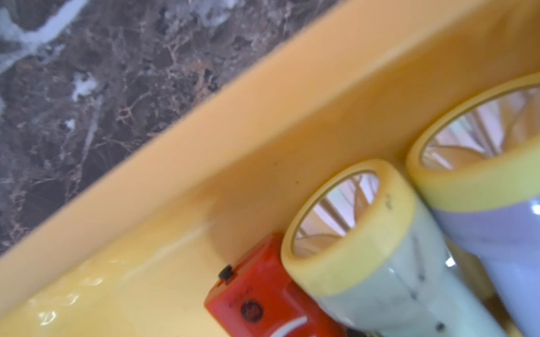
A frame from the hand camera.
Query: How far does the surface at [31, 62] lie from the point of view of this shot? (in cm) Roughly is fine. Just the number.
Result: 12
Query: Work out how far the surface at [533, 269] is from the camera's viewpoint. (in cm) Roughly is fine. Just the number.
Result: 6
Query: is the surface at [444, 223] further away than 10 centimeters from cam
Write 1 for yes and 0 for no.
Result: 0
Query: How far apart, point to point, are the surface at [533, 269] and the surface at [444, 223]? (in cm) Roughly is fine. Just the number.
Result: 2
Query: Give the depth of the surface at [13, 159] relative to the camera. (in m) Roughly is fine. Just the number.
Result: 0.13
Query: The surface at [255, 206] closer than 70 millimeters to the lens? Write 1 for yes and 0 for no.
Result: 0
